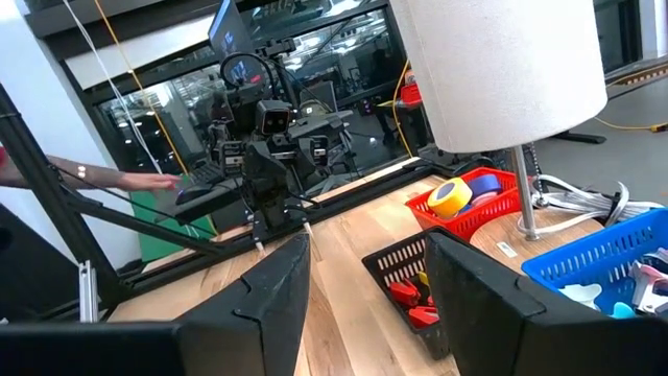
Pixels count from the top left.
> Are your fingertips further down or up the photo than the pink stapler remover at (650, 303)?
The fingertips are further up in the photo.
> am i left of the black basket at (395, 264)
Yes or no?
yes
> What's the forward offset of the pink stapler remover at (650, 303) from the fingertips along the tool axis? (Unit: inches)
Approximately 4.8 in.
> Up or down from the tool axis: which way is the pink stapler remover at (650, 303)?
The gripper should go down.
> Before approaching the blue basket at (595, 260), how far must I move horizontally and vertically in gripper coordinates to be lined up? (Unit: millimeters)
In the gripper's own frame, pointing the fingers straight at the blue basket at (595, 260) calls for a shift of 229 mm to the right and 119 mm down.
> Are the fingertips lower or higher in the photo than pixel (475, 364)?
The fingertips are higher in the photo.
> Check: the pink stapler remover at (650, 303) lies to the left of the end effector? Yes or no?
no
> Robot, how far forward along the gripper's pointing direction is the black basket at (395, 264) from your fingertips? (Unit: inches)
10.7 in in the pointing direction.
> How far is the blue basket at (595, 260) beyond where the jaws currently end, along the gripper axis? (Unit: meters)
0.176 m forward.
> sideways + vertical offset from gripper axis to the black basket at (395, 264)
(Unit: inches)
Go 2.3 in to the right and 7.3 in down.
